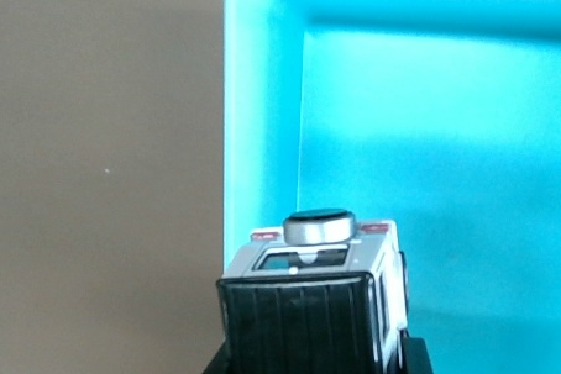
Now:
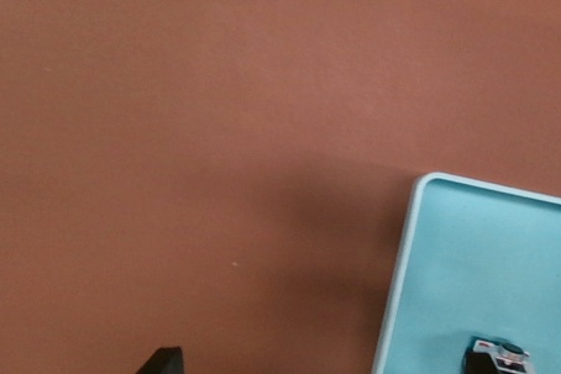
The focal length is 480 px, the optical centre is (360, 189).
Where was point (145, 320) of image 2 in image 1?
[21, 248]
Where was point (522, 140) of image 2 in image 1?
out of view
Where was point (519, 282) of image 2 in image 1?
[469, 152]
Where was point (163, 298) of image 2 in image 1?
[34, 220]
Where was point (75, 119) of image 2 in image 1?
out of view
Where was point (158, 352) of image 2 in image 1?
on the gripper
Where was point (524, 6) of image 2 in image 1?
out of view
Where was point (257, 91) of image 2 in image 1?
out of view
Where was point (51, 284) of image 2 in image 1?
out of view
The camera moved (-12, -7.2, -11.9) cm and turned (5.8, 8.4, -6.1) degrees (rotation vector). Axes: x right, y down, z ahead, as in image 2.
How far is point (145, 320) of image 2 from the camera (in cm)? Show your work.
Match in image 1: (21, 248)
Lens distortion: small
With the camera's turn undone = (21, 248) rotated by (-5.8, -8.4, 6.1) degrees = (-112, 263)
Shift in x = -112 - 145 = -257 px
Pixels from centre = -112 - 360 = -472 px
Depth = (focal length * move right - pixels from centre * move ahead) / shift = (480 * (-12) - (-472) * (-11.9)) / (-257) = (-5760 - 5616.8) / (-257) = -11376.8 / (-257) = 44.3 cm
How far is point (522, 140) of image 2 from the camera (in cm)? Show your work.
Match in image 1: out of view, so can't triangulate
Depth by eye: about 41.8 cm
